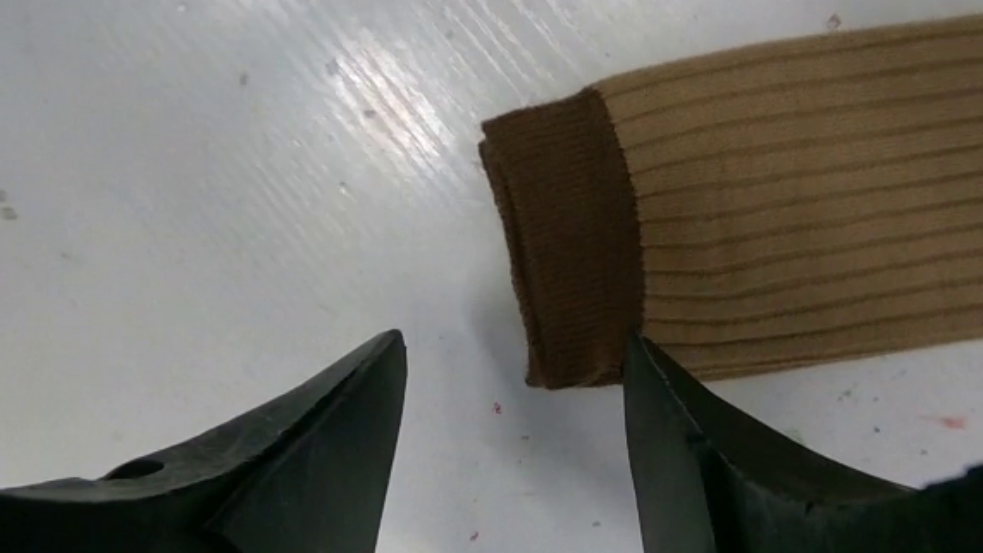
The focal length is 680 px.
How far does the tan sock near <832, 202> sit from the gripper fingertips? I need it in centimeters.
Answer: Roughly 8.0 centimeters.
